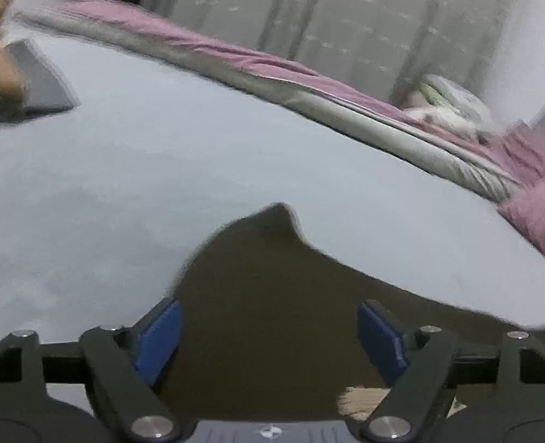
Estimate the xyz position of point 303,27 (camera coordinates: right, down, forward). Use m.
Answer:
(0.189, -1.159, 2.222)

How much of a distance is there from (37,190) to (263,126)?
1.743ft

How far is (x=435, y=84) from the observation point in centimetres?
209.9

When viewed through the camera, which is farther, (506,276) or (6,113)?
(506,276)

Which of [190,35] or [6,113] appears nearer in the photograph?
[6,113]

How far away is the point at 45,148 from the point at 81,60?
519 mm

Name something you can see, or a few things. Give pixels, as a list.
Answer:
- dark brown garment [267, 287]

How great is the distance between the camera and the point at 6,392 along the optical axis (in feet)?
0.199

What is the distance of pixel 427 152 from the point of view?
1.032 m

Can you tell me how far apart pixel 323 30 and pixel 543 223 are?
1.859m

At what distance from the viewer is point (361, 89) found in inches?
91.62

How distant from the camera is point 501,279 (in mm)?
527

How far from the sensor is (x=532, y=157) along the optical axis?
4.002ft

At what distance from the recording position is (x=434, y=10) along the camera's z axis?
210.9 centimetres

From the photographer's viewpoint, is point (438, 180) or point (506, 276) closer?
point (506, 276)

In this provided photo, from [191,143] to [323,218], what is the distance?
207 mm

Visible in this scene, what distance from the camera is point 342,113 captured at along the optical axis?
1032 mm

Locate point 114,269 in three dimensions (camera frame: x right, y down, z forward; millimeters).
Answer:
(-106, 32, 255)
